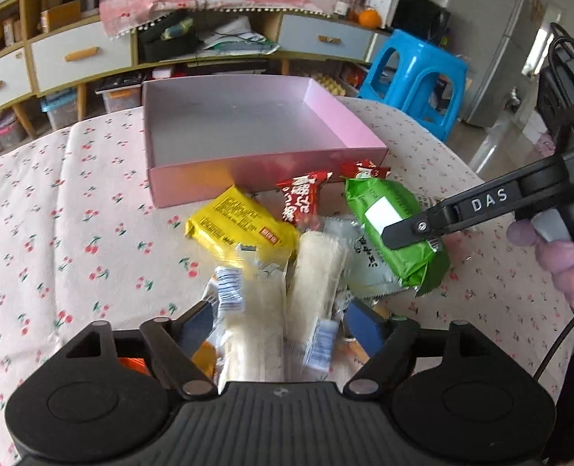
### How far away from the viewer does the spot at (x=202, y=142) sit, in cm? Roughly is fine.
30

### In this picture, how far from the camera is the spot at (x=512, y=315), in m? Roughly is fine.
0.23

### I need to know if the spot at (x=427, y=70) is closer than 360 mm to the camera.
No

